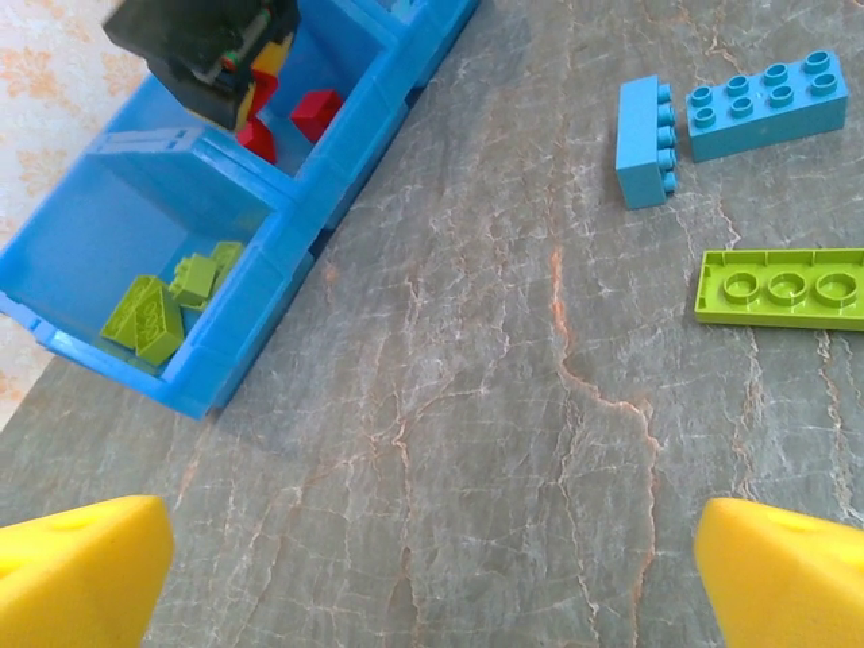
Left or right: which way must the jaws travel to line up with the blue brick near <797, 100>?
right
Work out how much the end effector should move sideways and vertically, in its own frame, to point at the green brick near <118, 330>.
0.264 meters left, 0.124 meters down
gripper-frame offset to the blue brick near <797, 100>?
0.168 meters right, 0.060 meters up, 0.198 meters forward
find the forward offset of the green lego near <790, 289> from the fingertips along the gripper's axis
roughly 0.134 meters
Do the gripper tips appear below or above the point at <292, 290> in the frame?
below
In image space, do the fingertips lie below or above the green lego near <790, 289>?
below
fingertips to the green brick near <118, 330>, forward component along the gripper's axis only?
roughly 0.323 meters
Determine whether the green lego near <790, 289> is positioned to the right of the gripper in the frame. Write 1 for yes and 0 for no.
1
